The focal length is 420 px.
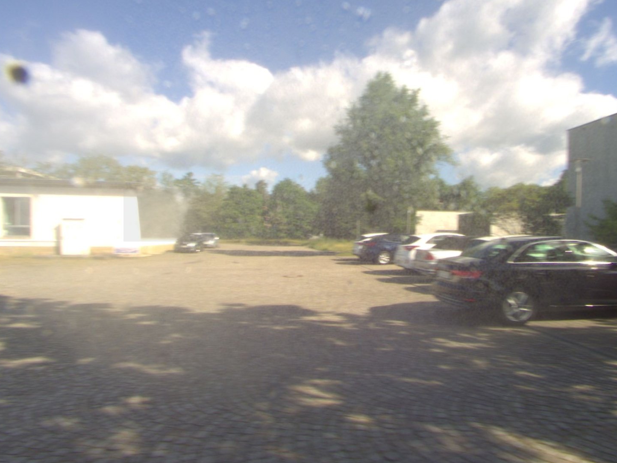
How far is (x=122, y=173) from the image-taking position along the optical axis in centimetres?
7237

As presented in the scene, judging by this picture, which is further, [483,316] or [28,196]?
[28,196]

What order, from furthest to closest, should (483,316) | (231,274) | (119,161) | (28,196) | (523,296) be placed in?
1. (119,161)
2. (28,196)
3. (231,274)
4. (483,316)
5. (523,296)

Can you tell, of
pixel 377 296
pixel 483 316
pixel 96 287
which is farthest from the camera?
pixel 96 287

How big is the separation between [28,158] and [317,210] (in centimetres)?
4902

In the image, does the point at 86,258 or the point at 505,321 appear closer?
the point at 505,321

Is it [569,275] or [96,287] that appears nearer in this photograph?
[569,275]

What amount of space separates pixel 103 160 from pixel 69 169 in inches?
211

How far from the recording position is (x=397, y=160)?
28770 mm

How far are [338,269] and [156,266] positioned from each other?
862 centimetres

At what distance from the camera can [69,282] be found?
13596 millimetres

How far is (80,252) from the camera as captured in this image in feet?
82.3

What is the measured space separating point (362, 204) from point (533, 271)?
63.0 ft

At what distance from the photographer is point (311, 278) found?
14277 mm

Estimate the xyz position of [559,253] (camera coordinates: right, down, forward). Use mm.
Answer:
(4374, 371, 7009)

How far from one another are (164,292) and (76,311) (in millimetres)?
2736

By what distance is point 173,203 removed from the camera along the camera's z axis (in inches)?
1434

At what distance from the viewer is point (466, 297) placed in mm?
6710

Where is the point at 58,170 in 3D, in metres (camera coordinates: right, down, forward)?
(-40.55, -9.47, 71.48)

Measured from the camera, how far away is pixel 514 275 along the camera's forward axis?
661 cm

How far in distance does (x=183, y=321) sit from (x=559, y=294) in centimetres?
663

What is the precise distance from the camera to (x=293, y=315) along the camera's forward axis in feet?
27.3

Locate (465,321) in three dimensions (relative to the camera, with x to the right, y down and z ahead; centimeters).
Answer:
(281, 154, 729)
